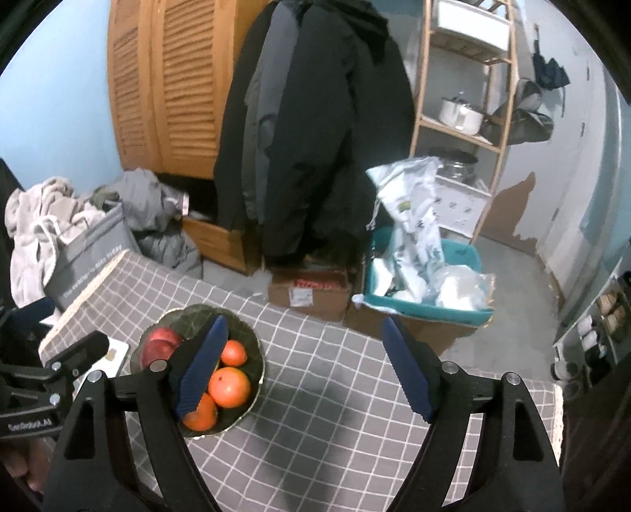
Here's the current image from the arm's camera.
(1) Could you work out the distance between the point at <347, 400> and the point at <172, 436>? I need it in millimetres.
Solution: 350 mm.
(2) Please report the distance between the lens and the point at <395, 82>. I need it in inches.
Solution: 23.0 in.
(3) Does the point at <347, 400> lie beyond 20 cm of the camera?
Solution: Yep.
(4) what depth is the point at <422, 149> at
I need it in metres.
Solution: 0.791 m.
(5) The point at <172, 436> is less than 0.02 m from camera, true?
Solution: Nope.
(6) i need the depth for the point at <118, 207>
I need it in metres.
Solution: 0.503 m.
